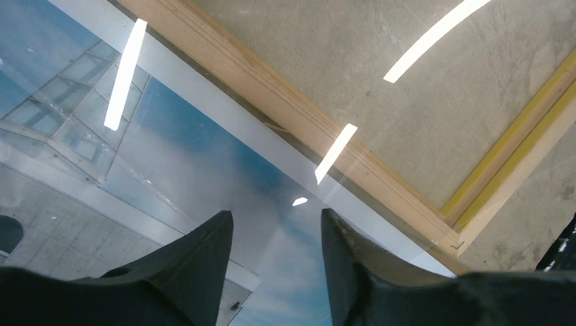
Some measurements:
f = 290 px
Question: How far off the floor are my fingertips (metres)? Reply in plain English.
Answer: To bring its tips level with the floor, the hand must descend 0.022 m.

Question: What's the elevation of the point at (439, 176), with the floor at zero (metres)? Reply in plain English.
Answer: The point at (439, 176) is 0.000 m above the floor.

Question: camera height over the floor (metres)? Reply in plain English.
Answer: The lens's height over the floor is 0.155 m.

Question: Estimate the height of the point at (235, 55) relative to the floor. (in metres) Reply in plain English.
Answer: Measured up from the floor, the point at (235, 55) is at 0.015 m.

